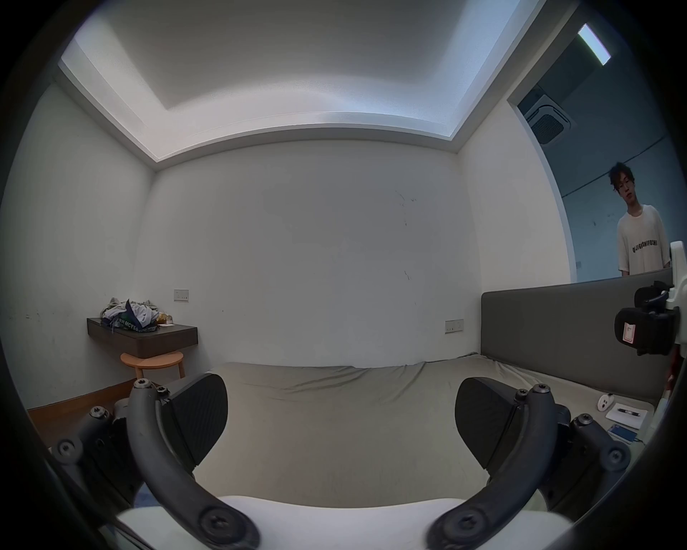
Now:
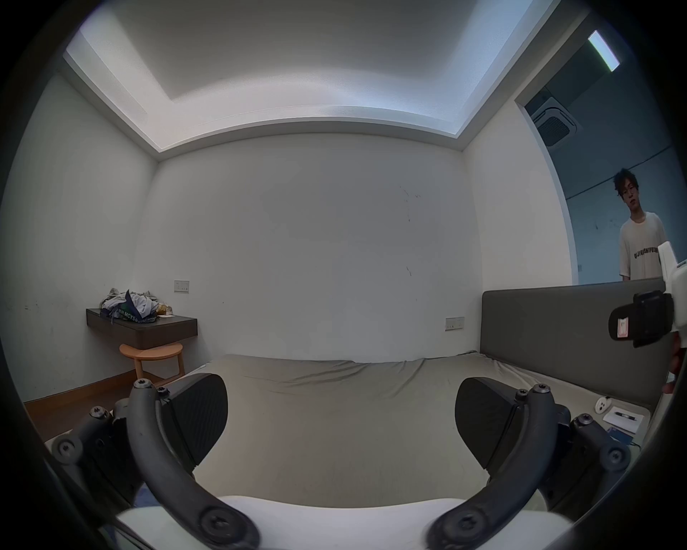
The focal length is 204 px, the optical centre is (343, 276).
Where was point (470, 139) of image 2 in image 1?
[464, 140]
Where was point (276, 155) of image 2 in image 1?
[272, 163]
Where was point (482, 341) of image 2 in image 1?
[482, 342]
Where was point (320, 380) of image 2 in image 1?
[320, 385]
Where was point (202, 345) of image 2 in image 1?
[202, 353]
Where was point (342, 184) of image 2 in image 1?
[338, 191]
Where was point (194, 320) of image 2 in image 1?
[195, 329]
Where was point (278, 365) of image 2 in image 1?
[279, 372]
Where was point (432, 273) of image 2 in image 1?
[430, 277]
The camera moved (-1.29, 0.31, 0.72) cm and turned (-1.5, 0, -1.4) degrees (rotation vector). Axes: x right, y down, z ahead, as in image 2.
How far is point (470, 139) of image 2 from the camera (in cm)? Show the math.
Match in image 1: (464, 140)
Lens distortion: too large to triangulate
Depth by eye: about 137.4 cm
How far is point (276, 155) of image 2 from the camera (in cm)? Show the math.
Match in image 1: (272, 163)
Lens distortion: too large to triangulate
Depth by eye: about 146.5 cm
